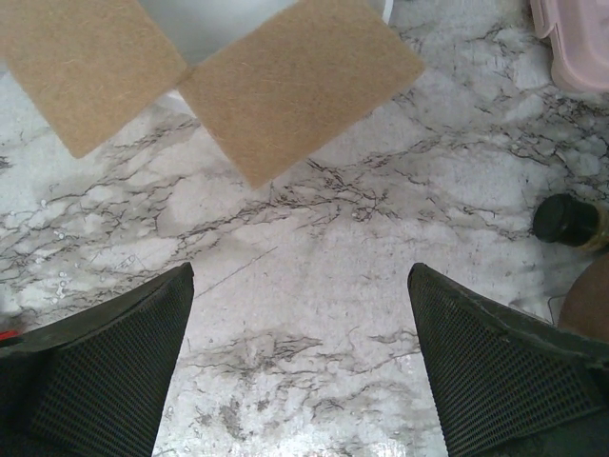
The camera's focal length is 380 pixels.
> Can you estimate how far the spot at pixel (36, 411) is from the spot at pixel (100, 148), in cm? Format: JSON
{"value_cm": 31.2}
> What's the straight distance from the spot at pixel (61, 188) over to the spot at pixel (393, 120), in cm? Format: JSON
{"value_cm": 29.6}
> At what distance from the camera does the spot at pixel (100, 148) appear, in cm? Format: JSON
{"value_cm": 32.5}
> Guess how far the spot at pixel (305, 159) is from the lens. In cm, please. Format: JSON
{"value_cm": 32.7}
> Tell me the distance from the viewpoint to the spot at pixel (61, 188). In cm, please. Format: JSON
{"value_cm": 32.0}
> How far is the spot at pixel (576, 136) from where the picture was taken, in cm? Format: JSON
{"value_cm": 33.4}
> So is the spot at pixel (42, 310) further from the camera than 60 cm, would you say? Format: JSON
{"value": false}
